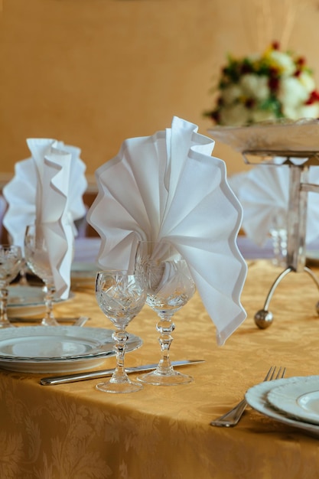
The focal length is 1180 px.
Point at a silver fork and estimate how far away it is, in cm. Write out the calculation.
Position in the image: (242, 404)
Edges: (219, 425), (284, 367)
Size in the image = sqrt((284 - 219)^2 + (425 - 367)^2) = 87 px
True size ≈ 9.7 cm
Distance = focal length * true size / size in the image = 1180 * 9.7 / 87 = 131.6 cm
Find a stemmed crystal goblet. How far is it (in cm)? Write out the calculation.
Position in the image: (164, 301)
Edges: (161, 241), (167, 385)
Size in the image = sqrt((167 - 161)^2 + (385 - 241)^2) = 144 px
True size ≈ 18.1 cm
Distance = focal length * true size / size in the image = 1180 * 18.1 / 144 = 148.3 cm
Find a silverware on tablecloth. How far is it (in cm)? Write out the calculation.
Position in the image: (109, 372)
Edges: (40, 382), (203, 360)
Size in the image = sqrt((203 - 40)^2 + (382 - 360)^2) = 164 px
True size ≈ 20.4 cm
Distance = focal length * true size / size in the image = 1180 * 20.4 / 164 = 146.8 cm
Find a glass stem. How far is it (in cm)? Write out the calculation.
Position in the image: (165, 343)
Edges: (164, 373), (166, 314)
Size in the image = sqrt((166 - 164)^2 + (373 - 314)^2) = 59 px
True size ≈ 7.6 cm
Distance = focal length * true size / size in the image = 1180 * 7.6 / 59 = 152.0 cm
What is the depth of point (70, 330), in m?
1.652
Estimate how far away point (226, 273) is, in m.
1.493
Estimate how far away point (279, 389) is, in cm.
133.4
